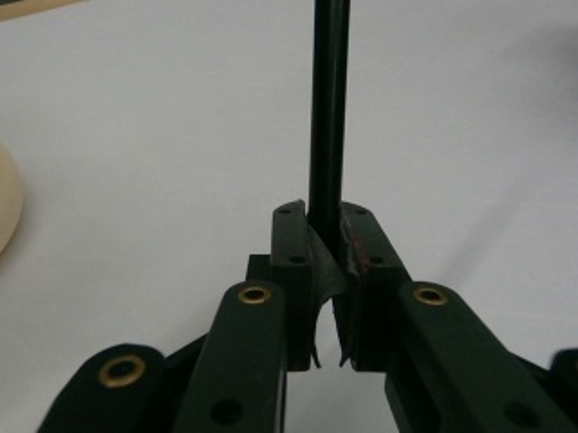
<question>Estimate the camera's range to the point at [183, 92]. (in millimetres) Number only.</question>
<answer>229</answer>
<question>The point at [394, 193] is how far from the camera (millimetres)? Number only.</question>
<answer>177</answer>
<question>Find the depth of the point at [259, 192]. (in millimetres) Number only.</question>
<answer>174</answer>
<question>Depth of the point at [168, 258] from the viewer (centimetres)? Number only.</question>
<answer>14.6</answer>
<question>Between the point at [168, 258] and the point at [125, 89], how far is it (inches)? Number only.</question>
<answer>5.3</answer>
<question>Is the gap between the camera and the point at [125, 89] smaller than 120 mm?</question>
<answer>No.</answer>
